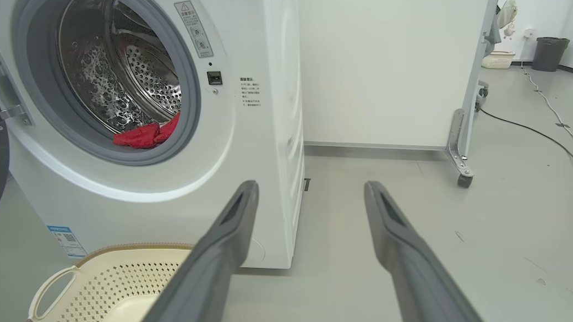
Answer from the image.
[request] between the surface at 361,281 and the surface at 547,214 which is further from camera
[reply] The surface at 547,214
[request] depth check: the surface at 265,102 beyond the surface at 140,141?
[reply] No
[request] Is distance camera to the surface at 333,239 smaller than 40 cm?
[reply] No
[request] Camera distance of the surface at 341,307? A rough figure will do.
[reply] 54 cm
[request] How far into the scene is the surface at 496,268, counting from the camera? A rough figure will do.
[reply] 59 cm
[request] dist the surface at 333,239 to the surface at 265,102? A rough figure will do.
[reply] 44 cm
